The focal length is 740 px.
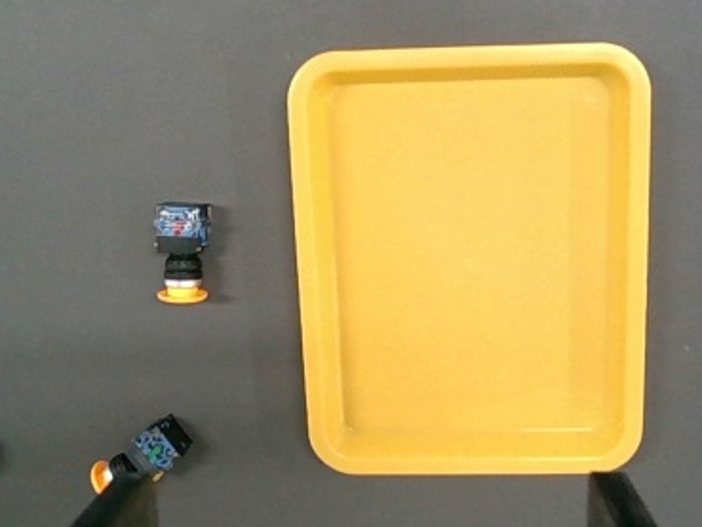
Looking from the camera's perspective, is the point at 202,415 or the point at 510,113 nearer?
the point at 510,113

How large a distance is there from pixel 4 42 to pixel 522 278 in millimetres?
454

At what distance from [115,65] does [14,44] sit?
0.276 ft

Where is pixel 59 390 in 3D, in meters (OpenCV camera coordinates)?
(-0.251, 0.110, 0.660)

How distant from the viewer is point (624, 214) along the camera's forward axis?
54.2 cm

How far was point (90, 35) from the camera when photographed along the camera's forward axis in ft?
1.934

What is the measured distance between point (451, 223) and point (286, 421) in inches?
8.69

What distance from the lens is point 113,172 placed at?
0.611 meters

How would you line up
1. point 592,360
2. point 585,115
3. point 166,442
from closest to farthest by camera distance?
point 585,115
point 592,360
point 166,442

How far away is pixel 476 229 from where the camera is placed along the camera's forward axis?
574 mm

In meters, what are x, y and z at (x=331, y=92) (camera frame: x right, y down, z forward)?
(-0.014, -0.131, 0.563)

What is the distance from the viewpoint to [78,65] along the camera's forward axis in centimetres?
59.6

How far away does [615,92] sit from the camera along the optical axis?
533 mm

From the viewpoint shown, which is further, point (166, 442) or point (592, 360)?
point (166, 442)

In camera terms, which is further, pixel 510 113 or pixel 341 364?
pixel 341 364

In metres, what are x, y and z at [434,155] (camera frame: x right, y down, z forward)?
(0.066, -0.084, 0.566)

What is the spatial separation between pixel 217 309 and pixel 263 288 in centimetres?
4.4

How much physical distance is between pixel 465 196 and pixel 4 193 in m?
0.380

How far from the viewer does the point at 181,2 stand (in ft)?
1.882

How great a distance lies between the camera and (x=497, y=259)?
1.892 feet

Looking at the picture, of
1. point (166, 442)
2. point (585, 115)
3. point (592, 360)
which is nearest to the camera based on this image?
point (585, 115)

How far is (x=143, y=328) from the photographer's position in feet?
2.088

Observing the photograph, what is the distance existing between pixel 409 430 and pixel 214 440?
17.0cm
